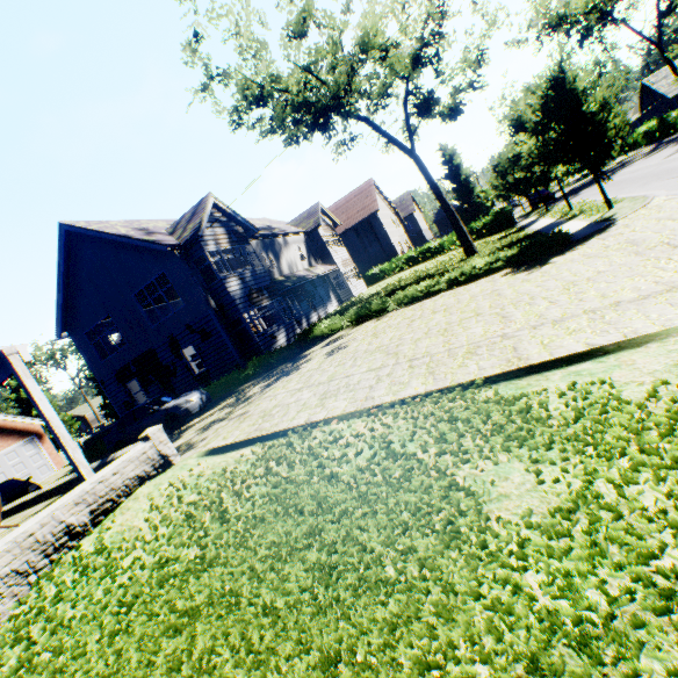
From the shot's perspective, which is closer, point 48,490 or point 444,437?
point 444,437

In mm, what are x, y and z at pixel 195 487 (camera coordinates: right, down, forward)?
(-2717, 2786, 7041)

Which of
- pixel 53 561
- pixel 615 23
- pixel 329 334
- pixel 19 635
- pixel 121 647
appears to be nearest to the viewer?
pixel 121 647

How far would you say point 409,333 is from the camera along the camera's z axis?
11129 millimetres

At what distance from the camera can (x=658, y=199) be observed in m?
13.2

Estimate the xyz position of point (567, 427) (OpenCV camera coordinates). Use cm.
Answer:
(256, 99, 428)

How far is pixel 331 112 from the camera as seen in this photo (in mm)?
23943

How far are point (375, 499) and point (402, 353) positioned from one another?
530cm

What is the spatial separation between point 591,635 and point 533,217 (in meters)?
33.8

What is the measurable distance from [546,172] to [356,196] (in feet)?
103

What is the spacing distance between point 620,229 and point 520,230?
15964 millimetres

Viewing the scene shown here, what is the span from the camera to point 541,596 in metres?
2.76

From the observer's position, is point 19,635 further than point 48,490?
No

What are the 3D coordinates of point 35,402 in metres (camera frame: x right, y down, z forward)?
(-6.24, 1.29, 7.51)

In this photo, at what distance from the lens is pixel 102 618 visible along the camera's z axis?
4.63 meters

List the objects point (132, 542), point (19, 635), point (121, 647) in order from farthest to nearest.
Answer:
point (132, 542), point (19, 635), point (121, 647)

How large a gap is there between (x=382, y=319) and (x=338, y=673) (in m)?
13.3

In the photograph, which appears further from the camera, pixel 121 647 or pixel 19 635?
pixel 19 635

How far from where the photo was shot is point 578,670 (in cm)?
226

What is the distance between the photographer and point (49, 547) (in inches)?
261

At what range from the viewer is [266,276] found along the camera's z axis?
21228mm

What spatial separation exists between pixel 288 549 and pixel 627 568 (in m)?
3.14

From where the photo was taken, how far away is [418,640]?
284cm
